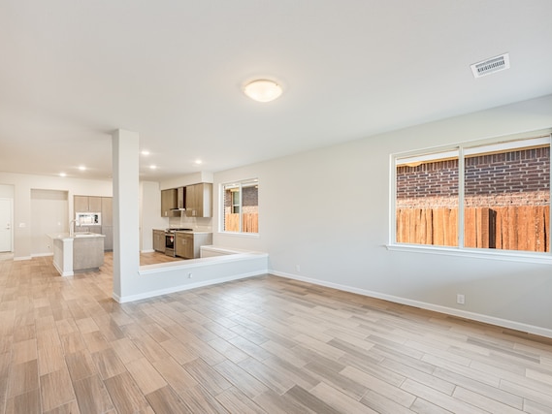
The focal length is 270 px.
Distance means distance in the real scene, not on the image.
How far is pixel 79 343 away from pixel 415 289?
4.33 meters

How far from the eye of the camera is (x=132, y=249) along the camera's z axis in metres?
4.11

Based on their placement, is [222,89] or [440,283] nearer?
[222,89]

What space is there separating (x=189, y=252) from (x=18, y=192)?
5389mm

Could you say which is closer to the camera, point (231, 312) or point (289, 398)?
point (289, 398)

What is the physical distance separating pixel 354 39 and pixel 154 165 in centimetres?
608

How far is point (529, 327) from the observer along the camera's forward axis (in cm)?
315

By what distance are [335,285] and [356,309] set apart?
1.12 meters

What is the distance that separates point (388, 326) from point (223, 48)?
3.46m

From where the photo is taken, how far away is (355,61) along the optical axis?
7.61 ft

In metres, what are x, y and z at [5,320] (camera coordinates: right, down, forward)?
(-3.46, 1.45, 3.32)

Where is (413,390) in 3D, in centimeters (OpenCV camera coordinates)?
(107, 143, 211)

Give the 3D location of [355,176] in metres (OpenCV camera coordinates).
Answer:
(1.38, -0.53, 4.70)

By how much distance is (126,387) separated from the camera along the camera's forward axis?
2.07 m

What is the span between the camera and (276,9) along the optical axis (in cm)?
172

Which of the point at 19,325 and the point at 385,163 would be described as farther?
the point at 385,163

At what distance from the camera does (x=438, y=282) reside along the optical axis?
3806mm

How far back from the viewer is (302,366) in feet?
7.92

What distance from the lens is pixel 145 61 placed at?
2258mm

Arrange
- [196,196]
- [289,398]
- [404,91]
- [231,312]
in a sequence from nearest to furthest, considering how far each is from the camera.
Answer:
[289,398] → [404,91] → [231,312] → [196,196]

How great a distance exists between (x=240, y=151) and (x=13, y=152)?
4599mm

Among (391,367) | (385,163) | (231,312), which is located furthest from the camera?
(385,163)

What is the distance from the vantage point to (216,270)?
17.3 feet
